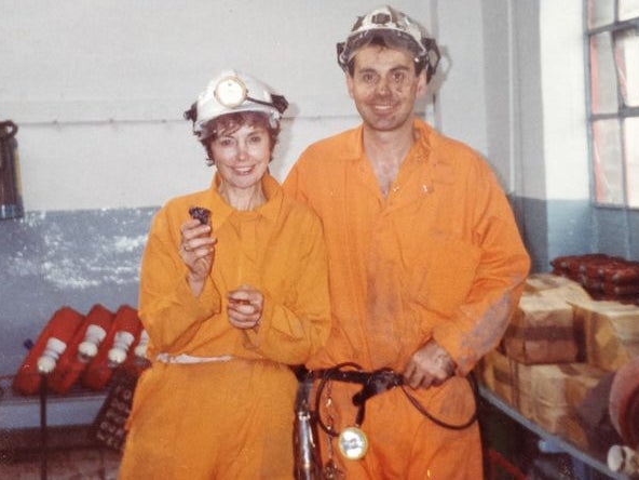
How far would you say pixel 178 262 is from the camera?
2287 mm

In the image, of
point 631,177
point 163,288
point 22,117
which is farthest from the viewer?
point 22,117

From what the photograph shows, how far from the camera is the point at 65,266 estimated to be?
206 inches

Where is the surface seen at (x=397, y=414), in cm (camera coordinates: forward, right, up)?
(257, 27, -59)

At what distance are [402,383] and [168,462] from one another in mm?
813

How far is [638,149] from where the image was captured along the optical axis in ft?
13.5

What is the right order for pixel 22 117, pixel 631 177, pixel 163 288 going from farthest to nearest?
pixel 22 117 > pixel 631 177 > pixel 163 288

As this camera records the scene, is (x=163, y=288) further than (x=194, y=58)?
No

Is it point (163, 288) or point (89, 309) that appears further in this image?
point (89, 309)

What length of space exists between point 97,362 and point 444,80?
3.02 meters

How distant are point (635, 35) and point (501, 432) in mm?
2220

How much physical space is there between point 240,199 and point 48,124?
3266mm

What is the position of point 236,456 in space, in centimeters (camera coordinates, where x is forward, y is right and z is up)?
(229, -25, -65)

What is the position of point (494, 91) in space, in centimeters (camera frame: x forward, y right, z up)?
(520, 120, 102)

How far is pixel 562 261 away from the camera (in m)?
4.01

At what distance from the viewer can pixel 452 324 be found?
248 centimetres

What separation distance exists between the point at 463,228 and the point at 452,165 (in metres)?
0.22

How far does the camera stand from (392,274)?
2570mm

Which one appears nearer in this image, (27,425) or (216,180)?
(216,180)

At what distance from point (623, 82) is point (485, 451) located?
84.4 inches

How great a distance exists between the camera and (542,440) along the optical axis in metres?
3.91

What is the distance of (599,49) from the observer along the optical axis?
431 cm

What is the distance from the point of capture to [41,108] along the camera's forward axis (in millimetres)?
5164
